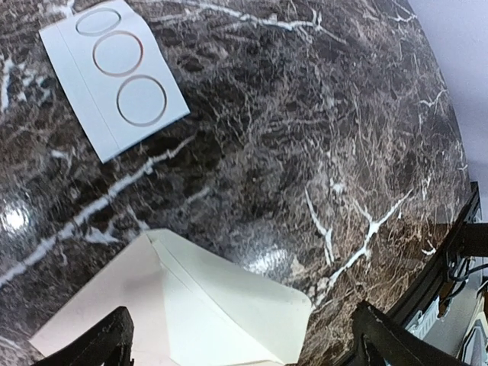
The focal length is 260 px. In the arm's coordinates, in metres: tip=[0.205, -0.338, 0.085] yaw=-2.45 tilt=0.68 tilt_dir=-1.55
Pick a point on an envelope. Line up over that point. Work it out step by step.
Envelope: pixel (202, 312)
Spot straight below the gripper: (191, 280)
Error right in the picture ≈ 0.006 m
Error up in the picture ≈ -0.022 m
Picture right, in the arm's axes = (cos(yaw), sin(yaw)) = (cos(-2.45), sin(-2.45)) = (-0.770, -0.638)
Picture up, in the arm's axes = (-sin(yaw), cos(yaw)) = (0.638, -0.770)
Move = error right * picture right + error up * picture up = 0.006 * (-0.770, -0.638) + (-0.022) * (0.638, -0.770) = (-0.019, 0.013) m
Target = tip + move = (0.205, -0.338) + (-0.019, 0.013) = (0.186, -0.325) m
Length of the move = sqrt((-0.019)^2 + 0.013^2) = 0.023 m
Lined up to begin with (within 0.02 m)? 0.023 >= 0.02, so no
